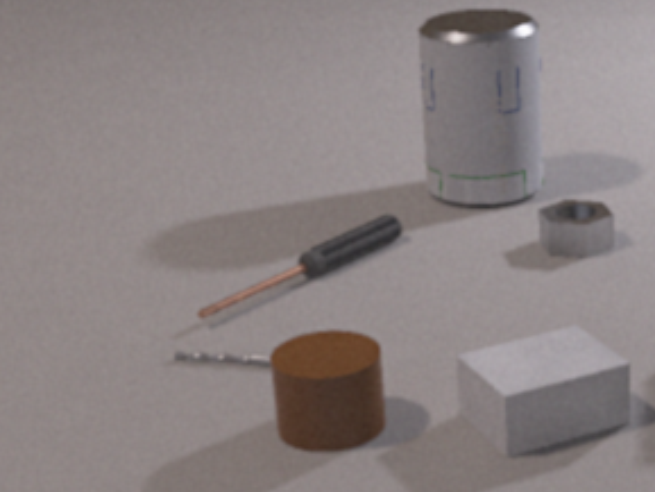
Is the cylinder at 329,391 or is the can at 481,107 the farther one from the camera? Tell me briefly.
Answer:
That's the can.
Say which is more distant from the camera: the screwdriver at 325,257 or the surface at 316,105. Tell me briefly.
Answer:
The surface at 316,105 is further away.
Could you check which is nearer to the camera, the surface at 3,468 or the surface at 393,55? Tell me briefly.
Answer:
the surface at 3,468
